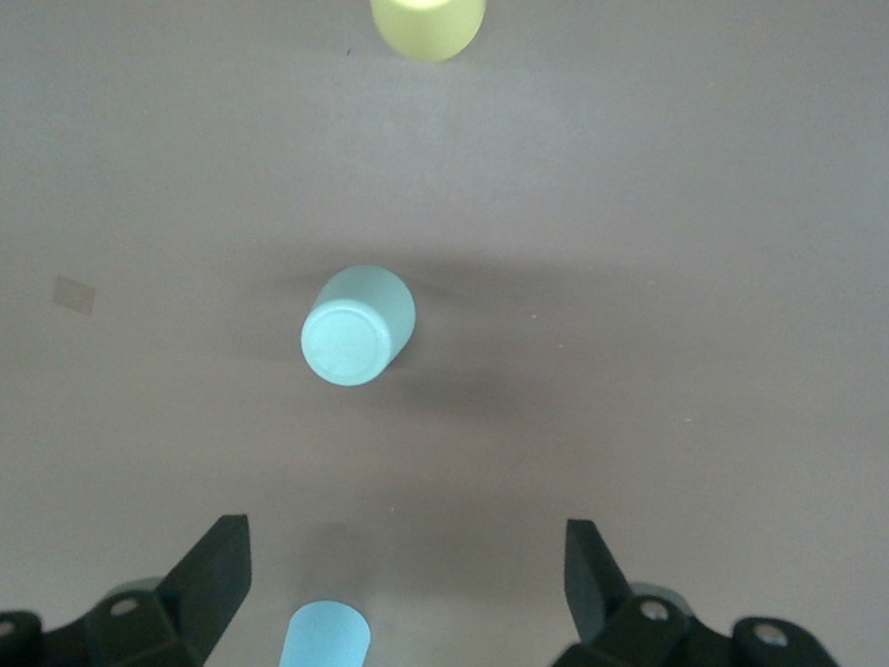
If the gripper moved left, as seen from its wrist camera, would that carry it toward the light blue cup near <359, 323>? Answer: yes
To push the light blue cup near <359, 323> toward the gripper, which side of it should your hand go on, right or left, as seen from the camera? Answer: left
